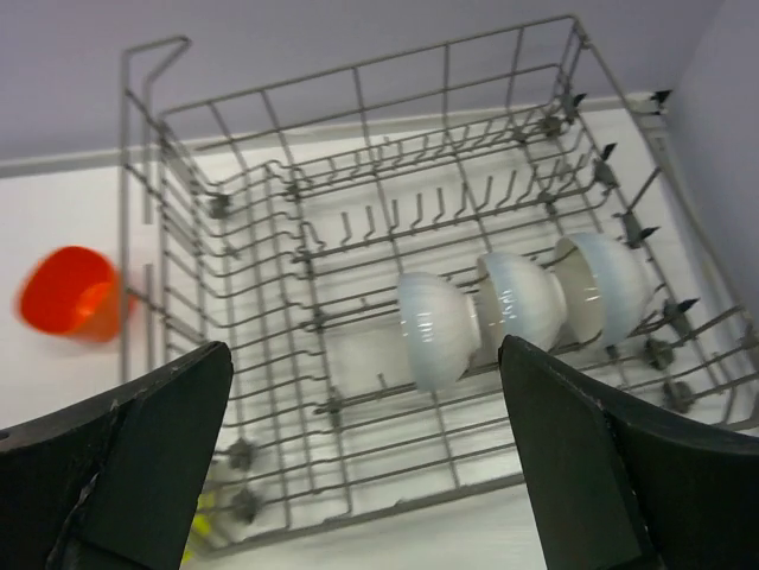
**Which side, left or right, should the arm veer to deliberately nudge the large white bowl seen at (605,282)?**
right

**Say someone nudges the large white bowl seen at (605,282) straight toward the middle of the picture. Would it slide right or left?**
left

